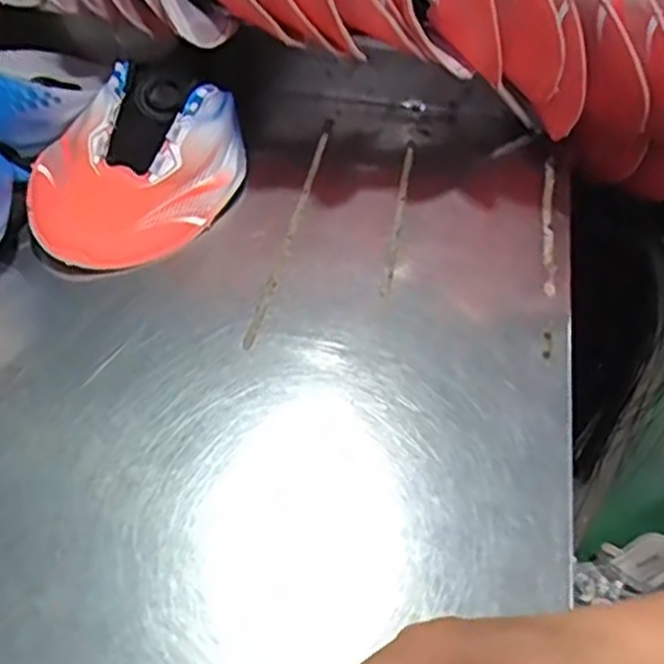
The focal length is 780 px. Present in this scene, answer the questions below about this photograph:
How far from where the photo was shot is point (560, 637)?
0.787 feet

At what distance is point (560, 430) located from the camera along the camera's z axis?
47.0 cm

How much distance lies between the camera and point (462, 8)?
0.56m

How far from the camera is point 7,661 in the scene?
0.37m

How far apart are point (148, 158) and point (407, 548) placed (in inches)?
13.23

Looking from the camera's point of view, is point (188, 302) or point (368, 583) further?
point (188, 302)

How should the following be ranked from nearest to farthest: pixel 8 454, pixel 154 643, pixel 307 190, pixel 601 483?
pixel 154 643 < pixel 8 454 < pixel 307 190 < pixel 601 483

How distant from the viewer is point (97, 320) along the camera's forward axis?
1.714 feet

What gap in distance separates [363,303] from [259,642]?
0.768ft

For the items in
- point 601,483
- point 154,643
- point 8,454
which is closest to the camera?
point 154,643

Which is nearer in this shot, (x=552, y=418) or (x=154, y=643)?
(x=154, y=643)

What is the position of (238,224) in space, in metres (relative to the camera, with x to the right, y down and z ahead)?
(-0.071, -0.081, 0.587)

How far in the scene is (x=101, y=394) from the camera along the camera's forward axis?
47.5 cm

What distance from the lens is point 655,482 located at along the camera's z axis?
1336 mm

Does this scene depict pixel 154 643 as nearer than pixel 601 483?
Yes

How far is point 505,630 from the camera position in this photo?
0.24m

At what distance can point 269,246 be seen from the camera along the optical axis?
574mm

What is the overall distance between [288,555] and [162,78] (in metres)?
0.37

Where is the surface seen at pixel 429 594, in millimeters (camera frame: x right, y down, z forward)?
(50, 135, 402)

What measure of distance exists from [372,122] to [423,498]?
1.266ft

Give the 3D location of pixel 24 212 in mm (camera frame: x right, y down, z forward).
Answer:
(-226, -88, 567)

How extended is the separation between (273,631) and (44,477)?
157 millimetres

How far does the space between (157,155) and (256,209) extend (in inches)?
3.30
